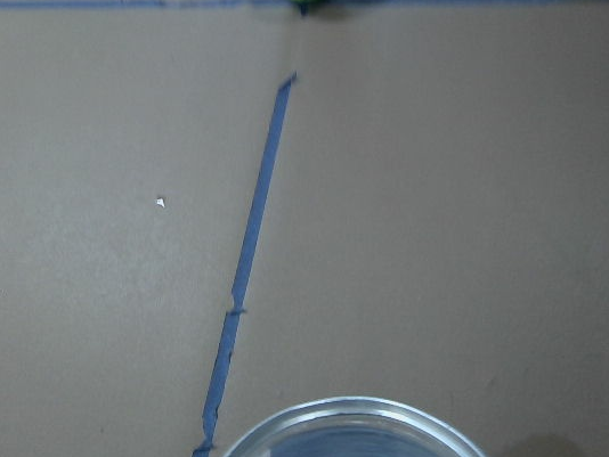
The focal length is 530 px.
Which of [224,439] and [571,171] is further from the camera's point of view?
[571,171]

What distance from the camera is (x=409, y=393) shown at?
0.316 meters

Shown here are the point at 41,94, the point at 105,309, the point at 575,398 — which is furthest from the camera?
the point at 41,94

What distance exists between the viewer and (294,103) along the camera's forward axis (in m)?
0.414

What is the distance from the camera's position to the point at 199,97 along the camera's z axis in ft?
1.427

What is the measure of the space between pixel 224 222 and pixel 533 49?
262 millimetres

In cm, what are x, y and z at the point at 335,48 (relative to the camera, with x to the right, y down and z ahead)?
(2.5, -14.6, 42.6)

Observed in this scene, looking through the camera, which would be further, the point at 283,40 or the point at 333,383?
the point at 283,40

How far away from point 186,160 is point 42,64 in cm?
19.3

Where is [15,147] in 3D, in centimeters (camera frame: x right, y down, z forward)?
(-24.7, -6.9, 45.3)

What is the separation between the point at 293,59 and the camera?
0.430m

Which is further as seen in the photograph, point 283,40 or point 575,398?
point 283,40

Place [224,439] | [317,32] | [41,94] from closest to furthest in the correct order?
1. [224,439]
2. [317,32]
3. [41,94]

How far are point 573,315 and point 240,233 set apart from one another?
0.724ft

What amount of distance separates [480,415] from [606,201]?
15.8 cm

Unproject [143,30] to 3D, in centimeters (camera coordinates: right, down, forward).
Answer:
(-14.6, -18.0, 47.8)

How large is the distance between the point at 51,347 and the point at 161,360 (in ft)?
0.275

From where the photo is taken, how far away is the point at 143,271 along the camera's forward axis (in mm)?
382

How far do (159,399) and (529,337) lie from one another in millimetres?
233

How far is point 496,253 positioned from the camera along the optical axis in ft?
1.107

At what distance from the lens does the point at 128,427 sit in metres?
0.341

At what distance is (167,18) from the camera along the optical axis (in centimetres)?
47.7

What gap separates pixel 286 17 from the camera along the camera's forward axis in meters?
0.449
